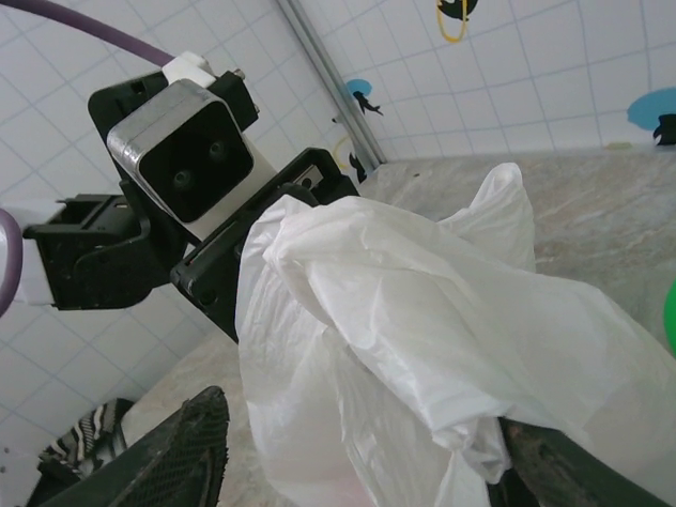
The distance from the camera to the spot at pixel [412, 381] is 8.4 cm.
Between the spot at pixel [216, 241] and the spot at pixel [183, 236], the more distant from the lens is the spot at pixel [183, 236].
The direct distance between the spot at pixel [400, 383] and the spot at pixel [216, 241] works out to 13.3 cm.
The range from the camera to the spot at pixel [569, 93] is 57.1 cm.
